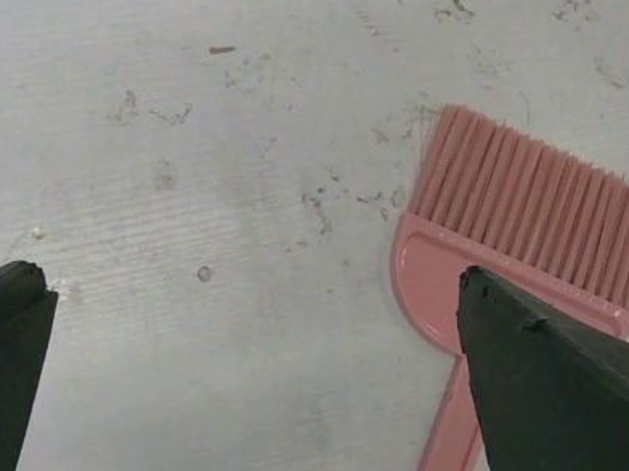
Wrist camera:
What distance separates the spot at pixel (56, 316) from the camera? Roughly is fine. Approx. 30 centimetres
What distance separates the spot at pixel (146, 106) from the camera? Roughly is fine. Approx. 32 centimetres
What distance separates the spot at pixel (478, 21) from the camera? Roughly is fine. Approx. 36 centimetres
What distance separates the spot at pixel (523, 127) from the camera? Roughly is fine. Approx. 36 centimetres
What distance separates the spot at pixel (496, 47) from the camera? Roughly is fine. Approx. 36 centimetres
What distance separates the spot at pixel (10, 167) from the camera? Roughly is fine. Approx. 31 centimetres
